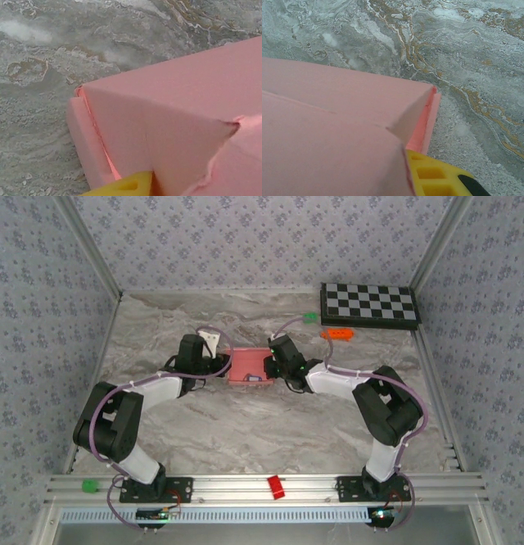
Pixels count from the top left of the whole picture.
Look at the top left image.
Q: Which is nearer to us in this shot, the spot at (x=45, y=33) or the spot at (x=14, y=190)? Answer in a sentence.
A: The nearer to the camera, of the spot at (x=45, y=33) and the spot at (x=14, y=190), is the spot at (x=14, y=190).
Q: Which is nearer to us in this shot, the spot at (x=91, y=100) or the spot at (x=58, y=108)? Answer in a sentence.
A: The nearer to the camera, of the spot at (x=91, y=100) and the spot at (x=58, y=108), is the spot at (x=91, y=100).
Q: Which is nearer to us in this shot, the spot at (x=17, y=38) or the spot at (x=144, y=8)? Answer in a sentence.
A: The nearer to the camera, of the spot at (x=17, y=38) and the spot at (x=144, y=8), is the spot at (x=17, y=38).
